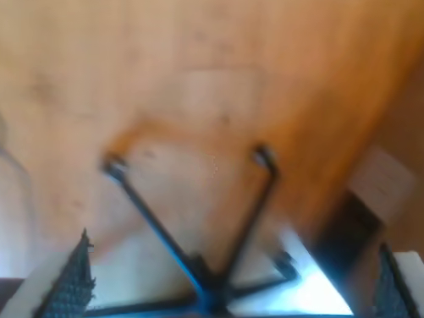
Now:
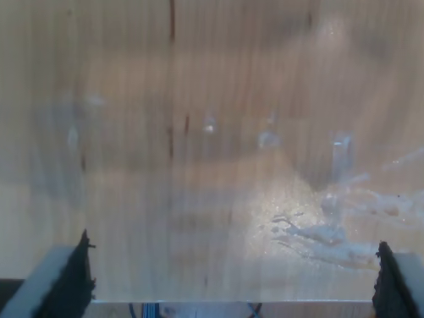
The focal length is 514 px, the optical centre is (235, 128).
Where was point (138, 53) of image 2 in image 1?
out of view
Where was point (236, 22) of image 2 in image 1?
out of view
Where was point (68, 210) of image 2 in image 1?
out of view
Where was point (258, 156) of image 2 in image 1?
out of view
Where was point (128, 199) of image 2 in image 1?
out of view
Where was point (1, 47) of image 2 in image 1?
out of view
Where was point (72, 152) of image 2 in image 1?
out of view
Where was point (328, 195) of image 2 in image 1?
out of view
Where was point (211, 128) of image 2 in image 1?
out of view
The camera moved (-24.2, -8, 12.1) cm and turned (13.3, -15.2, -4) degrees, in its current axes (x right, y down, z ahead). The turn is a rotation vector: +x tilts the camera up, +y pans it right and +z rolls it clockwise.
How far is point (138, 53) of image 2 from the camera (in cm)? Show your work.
Same point in image 1: out of view, so can't triangulate
Estimated depth: about 15.6 cm
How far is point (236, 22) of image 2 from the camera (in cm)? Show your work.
Same point in image 1: out of view, so can't triangulate
Estimated depth: about 15.6 cm
